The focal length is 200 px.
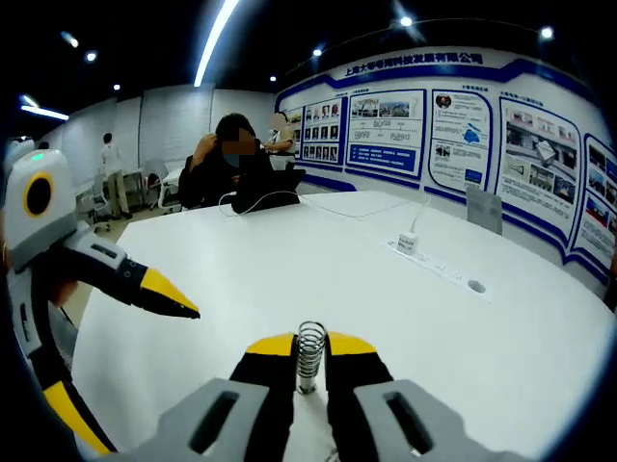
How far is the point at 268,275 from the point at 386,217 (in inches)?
18.37

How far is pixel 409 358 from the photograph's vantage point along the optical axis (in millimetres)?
164

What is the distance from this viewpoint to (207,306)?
0.711ft

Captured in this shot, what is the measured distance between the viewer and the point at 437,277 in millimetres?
305

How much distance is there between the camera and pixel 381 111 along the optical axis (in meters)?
2.046

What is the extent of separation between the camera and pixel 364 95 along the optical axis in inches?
84.93

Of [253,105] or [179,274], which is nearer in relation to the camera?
[179,274]

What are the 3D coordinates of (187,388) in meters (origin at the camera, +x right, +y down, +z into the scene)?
(-0.108, 0.131, 0.114)

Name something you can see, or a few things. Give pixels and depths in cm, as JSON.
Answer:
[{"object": "spring", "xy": [309, 351], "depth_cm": 10.6}]

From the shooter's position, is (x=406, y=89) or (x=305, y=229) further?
(x=406, y=89)

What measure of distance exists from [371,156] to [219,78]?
386.2 centimetres

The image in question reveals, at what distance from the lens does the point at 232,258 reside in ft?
1.081

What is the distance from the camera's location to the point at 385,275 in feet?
1.018

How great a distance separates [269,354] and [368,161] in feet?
8.860

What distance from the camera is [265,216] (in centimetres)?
55.0

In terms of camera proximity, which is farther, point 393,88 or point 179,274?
point 393,88

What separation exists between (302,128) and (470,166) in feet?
9.733

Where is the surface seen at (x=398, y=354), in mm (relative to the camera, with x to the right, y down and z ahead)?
(89, 121, 170)
